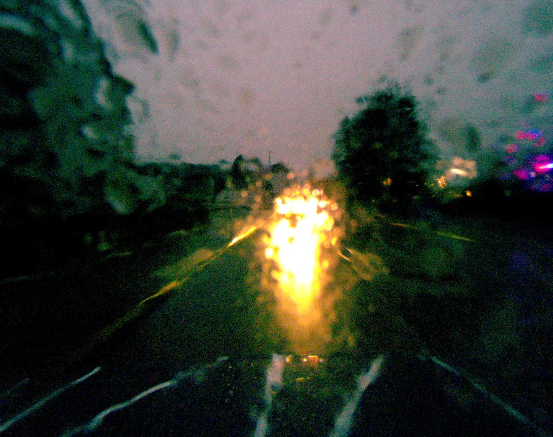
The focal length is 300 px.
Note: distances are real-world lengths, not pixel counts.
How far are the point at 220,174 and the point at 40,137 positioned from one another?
4556 cm

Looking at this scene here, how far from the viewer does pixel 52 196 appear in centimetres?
1226

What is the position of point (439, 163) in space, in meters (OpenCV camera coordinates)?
(20.93, -6.98, 38.32)

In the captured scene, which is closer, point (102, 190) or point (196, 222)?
point (196, 222)

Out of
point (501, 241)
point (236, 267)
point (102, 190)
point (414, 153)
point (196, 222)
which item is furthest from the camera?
point (414, 153)

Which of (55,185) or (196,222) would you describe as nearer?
(55,185)

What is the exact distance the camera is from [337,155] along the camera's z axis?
47.8 metres

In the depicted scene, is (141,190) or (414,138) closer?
(141,190)

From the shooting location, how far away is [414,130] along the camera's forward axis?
115 feet

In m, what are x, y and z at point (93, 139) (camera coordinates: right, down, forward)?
(-9.63, -4.15, 15.89)

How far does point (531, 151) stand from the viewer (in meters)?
20.0

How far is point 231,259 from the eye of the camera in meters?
8.87

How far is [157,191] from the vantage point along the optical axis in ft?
90.0

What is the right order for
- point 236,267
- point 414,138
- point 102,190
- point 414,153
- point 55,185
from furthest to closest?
point 414,138 → point 414,153 → point 102,190 → point 55,185 → point 236,267

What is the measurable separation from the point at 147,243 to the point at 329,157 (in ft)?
141

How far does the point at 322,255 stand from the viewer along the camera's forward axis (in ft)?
29.7

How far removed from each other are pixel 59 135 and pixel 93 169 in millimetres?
2582

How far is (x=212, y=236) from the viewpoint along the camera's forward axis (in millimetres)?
13251

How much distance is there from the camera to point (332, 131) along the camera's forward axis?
1943 inches

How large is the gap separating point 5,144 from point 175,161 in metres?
57.6

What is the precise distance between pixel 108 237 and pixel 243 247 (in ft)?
14.9

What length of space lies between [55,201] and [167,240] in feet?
17.1

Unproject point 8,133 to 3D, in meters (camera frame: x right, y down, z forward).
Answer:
(-9.08, -2.88, 10.25)
